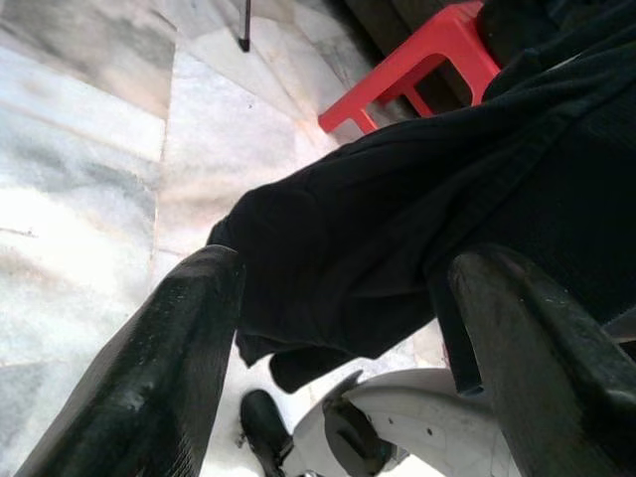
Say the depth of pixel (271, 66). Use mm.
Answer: approximately 1140 millimetres
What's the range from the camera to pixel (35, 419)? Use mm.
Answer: approximately 566 millimetres
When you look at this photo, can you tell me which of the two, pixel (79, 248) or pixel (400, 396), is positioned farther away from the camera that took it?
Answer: pixel (79, 248)
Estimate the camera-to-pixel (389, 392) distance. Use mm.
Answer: approximately 371 millimetres
